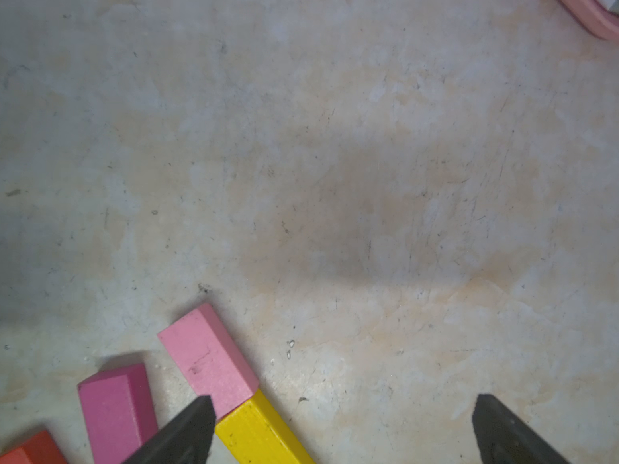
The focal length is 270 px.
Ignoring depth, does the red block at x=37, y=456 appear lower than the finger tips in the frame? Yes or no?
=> Yes
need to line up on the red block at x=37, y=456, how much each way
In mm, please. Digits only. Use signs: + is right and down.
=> -180, 83
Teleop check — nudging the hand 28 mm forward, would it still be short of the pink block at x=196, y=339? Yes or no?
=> Yes
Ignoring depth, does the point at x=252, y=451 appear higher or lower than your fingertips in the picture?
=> Lower
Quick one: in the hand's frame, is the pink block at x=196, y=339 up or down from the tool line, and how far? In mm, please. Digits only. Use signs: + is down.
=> 27
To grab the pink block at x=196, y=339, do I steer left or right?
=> left
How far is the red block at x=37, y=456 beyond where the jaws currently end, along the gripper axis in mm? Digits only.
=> 23
